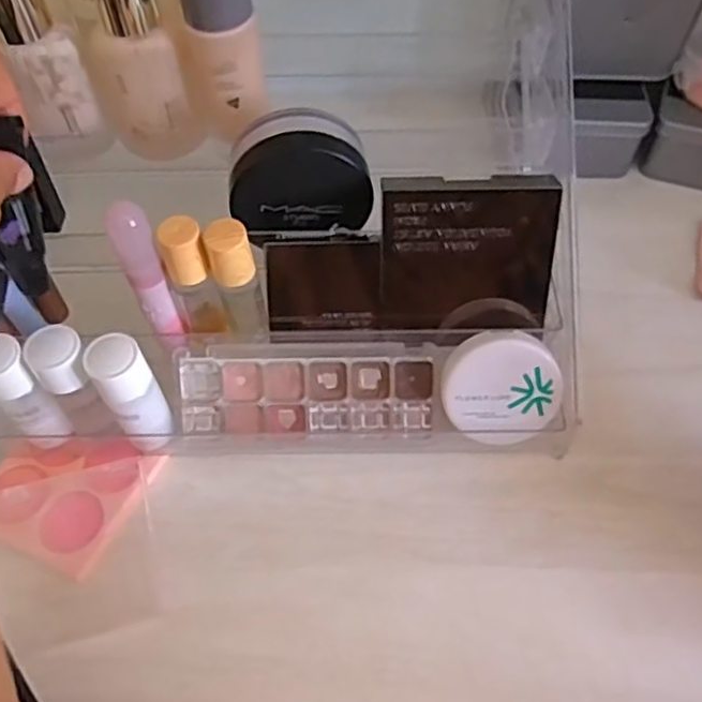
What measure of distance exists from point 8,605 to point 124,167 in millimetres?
222

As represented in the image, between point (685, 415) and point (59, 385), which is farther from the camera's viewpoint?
point (685, 415)

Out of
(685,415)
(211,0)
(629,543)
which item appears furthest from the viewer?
(685,415)

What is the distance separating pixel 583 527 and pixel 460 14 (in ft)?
0.980

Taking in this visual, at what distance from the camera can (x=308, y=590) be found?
332 mm

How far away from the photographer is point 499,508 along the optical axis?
0.345 m

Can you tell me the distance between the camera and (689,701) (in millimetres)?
301

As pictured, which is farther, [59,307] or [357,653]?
[59,307]

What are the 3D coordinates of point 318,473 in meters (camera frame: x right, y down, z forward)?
(-0.016, 0.062, 0.359)

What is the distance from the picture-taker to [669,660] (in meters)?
0.310

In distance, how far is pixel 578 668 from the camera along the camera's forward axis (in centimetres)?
30.7

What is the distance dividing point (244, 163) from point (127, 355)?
0.102 metres

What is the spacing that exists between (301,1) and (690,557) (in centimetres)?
36.0

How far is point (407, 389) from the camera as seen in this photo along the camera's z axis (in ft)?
1.154

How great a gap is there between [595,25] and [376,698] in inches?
15.85

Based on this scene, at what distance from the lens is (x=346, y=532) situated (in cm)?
34.4

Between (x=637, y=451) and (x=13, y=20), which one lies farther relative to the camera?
(x=637, y=451)

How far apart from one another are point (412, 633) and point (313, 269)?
1.245 feet

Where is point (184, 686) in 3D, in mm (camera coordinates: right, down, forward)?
(-72, 146, 308)

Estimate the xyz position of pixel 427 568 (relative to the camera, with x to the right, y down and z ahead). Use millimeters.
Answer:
(36, 102, 332)

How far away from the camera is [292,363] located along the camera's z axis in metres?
0.349

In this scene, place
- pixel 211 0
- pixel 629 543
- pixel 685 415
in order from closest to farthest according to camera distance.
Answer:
1. pixel 211 0
2. pixel 629 543
3. pixel 685 415

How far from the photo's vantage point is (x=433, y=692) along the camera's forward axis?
0.304 meters
